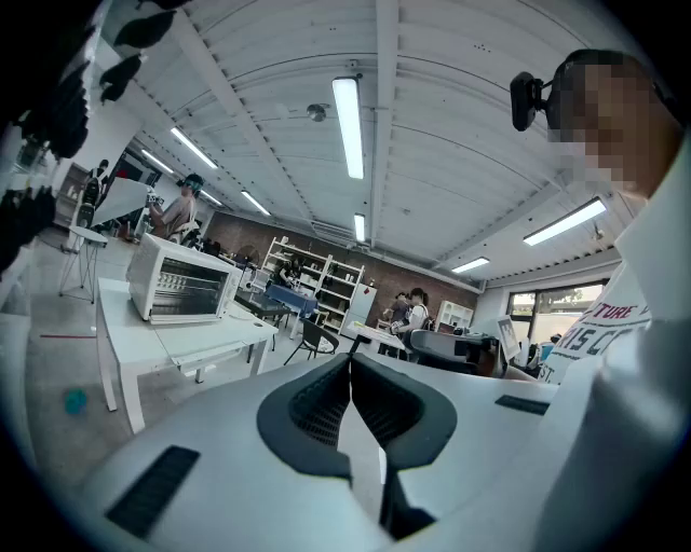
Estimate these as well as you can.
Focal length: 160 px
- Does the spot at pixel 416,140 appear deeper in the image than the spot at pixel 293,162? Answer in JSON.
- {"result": false}
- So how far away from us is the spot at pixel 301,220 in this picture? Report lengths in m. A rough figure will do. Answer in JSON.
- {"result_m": 4.8}
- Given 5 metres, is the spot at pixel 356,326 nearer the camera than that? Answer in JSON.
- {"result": true}
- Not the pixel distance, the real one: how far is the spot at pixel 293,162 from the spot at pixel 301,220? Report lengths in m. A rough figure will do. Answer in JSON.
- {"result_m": 2.4}
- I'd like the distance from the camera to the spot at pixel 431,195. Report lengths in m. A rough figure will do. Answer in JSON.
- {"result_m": 2.2}
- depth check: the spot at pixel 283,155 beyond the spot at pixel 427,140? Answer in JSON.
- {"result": true}
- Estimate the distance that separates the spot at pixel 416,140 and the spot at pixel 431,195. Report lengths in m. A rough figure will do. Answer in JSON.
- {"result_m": 1.0}
